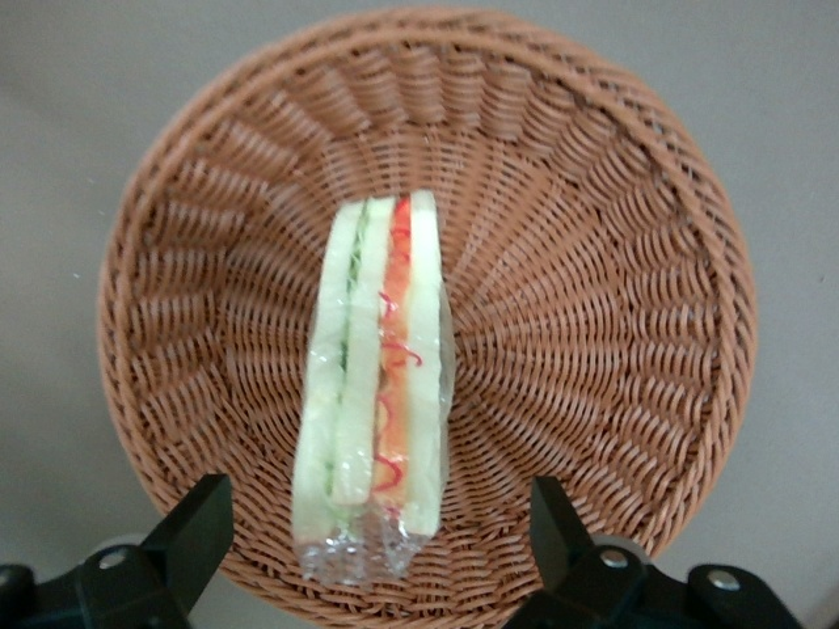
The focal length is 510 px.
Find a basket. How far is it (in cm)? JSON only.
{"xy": [590, 287], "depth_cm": 25.8}
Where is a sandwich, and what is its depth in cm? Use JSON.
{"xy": [372, 393], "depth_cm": 18.1}
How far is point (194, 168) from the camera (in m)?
0.22
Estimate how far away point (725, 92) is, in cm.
25.1
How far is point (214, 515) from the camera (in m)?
0.14
